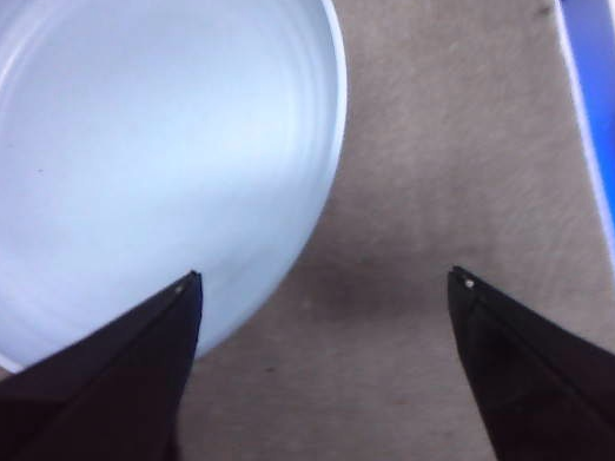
How big a vertical shift, in the gripper frame, aims the gripper at the plate seen at 145,106? Reply in plain English.
Shift 20 mm up to line up.

Is the plate seen at 145,106 to your left, gripper-wise? (Y/N)
Y.

If the hand keeps moving straight where it points, how far until the fingertips are level with the plate seen at 145,106? Reply in plain English.
It's 115 mm.

